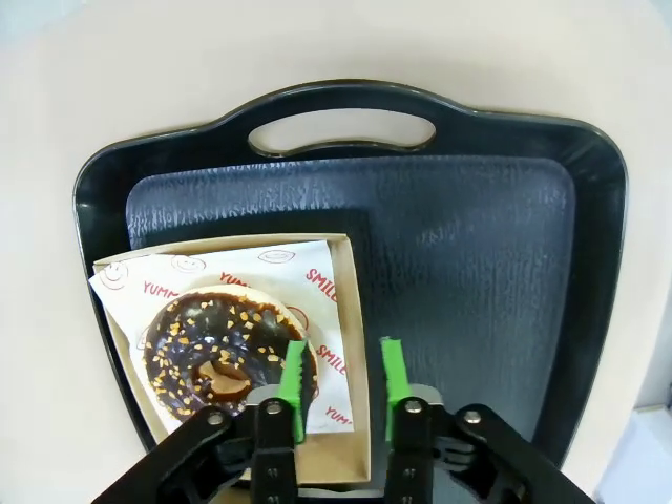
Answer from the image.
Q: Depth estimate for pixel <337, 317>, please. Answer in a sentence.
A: Pixel <337, 317> sits 16.8 cm from the camera.
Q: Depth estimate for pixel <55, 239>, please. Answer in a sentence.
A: Pixel <55, 239> sits 19.9 cm from the camera.
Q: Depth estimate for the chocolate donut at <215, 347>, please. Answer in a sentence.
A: The chocolate donut at <215, 347> sits 15.1 cm from the camera.
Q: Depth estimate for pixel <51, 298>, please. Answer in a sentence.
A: Pixel <51, 298> sits 21.2 cm from the camera.
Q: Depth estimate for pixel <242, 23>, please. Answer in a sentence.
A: Pixel <242, 23> sits 15.8 cm from the camera.
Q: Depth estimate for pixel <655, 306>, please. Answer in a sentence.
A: Pixel <655, 306> sits 19.7 cm from the camera.
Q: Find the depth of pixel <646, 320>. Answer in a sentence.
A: Relative to the camera, pixel <646, 320> sits at a depth of 20.1 cm.
